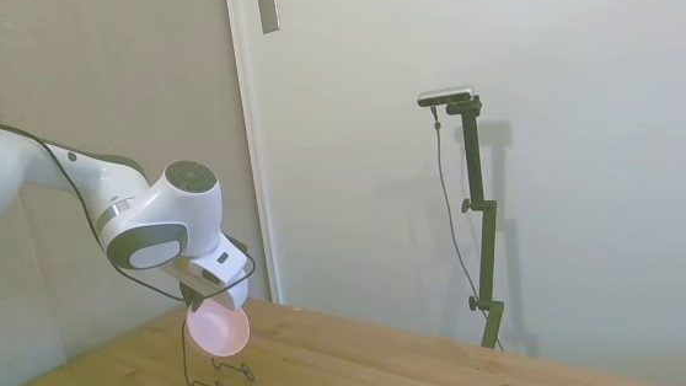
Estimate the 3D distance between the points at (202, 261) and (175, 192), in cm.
14.2
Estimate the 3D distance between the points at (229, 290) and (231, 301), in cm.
3.1
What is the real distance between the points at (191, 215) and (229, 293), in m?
0.164
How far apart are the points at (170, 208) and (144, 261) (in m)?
0.082
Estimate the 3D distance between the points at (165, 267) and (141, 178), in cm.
18.8
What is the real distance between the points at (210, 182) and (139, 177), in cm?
11.7
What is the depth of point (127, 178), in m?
0.677
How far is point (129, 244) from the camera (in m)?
0.625
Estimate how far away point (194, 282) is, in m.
0.813
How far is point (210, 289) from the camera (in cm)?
80.2
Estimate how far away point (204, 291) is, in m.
0.817
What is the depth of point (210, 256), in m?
0.745
